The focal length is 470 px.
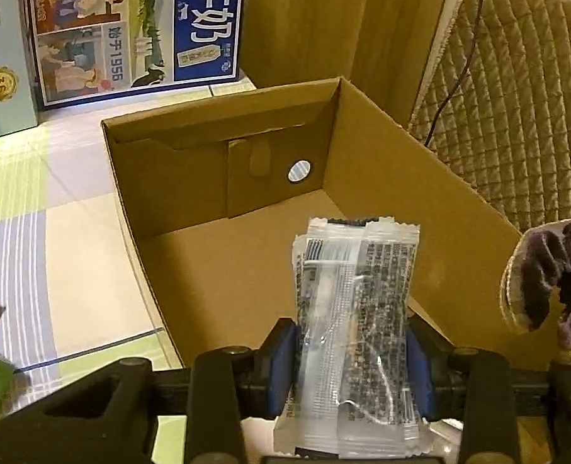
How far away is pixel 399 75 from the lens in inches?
36.03

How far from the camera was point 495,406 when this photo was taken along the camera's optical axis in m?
0.073

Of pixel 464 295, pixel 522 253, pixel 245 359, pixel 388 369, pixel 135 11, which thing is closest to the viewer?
pixel 245 359

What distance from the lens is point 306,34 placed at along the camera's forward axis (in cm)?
74.7

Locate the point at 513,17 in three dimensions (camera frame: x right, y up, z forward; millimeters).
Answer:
(361, 350, 641)

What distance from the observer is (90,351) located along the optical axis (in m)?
0.331

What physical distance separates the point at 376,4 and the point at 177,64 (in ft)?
1.323

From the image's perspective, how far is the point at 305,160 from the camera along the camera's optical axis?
1.447ft

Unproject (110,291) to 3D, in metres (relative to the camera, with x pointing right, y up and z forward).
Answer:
(-0.146, -0.050, 0.371)

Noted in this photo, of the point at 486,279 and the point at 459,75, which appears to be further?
the point at 459,75

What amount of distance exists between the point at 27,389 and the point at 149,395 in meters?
0.279

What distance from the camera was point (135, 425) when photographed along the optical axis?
79mm

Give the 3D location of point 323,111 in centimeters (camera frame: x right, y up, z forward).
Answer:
(3.3, 10.6, 40.6)

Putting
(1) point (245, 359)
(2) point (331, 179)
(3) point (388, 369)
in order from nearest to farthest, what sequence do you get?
(1) point (245, 359), (3) point (388, 369), (2) point (331, 179)

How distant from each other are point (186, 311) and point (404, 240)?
24.8 centimetres

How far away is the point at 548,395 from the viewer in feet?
0.269

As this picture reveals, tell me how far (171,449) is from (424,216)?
249mm

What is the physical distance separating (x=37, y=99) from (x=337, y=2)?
501 mm

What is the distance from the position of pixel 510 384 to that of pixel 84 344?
1.077 ft

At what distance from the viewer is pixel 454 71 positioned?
30.48 inches

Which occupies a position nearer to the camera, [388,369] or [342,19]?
[388,369]

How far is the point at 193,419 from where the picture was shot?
2.99 inches
